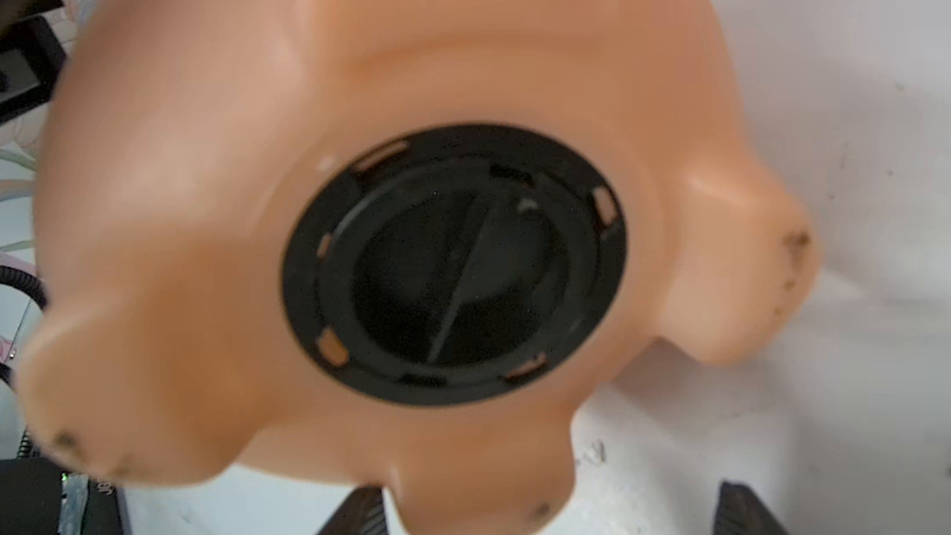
The piggy bank at 405,177 — how much sideways and how much up or down to line up (cm)? No need to be exact.
=> left 2, then up 6
Say the depth of the piggy bank at 405,177. Report lengths in cm. No need to be exact. Digits only.
=> 7
